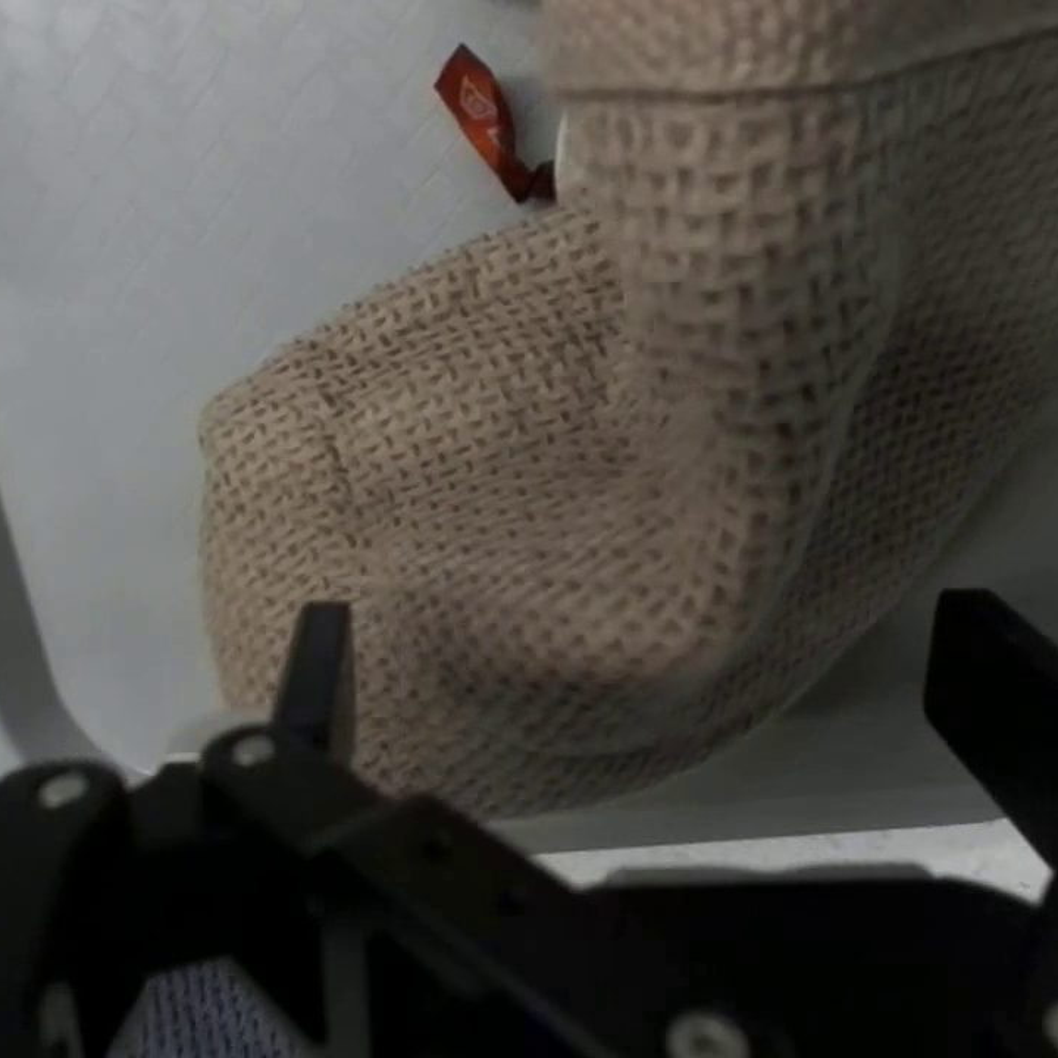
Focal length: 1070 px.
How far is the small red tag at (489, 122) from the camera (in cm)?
22.4
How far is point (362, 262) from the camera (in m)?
0.242
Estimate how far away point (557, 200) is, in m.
0.230
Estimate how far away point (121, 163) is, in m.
0.238
